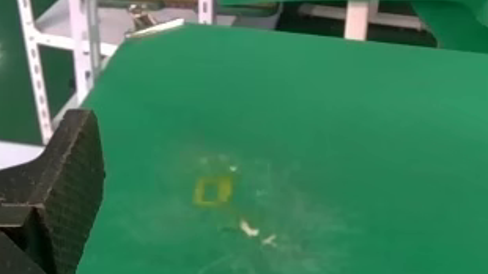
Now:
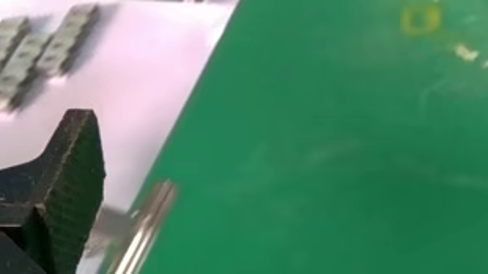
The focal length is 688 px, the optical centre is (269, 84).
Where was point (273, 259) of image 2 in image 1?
out of view
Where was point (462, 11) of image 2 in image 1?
[251, 185]
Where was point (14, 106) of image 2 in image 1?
out of view
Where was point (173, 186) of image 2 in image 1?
out of view
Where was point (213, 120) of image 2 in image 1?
out of view
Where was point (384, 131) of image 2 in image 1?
out of view
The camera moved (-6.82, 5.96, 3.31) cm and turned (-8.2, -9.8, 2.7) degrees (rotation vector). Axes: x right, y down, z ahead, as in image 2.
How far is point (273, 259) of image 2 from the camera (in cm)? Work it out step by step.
Same point in image 1: out of view, so can't triangulate
Depth by eye ≈ 40.6 cm
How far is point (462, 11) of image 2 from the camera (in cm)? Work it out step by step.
Same point in image 1: (251, 185)
Lens distortion: small
With the camera's turn undone = (251, 185) rotated by (8.2, 9.8, -2.7) degrees = (372, 84)
Shift in x = 372 - 462 = -90 px
Pixels from centre = 372 - 269 = 103 px
Depth = (focal length * move right - pixels from centre * move ahead) / shift = (688 * (-6.82) - 103 * 3.31) / (-90) = (-4692.16 - 340.93) / (-90) = -5033.09 / (-90) = 55.9 cm
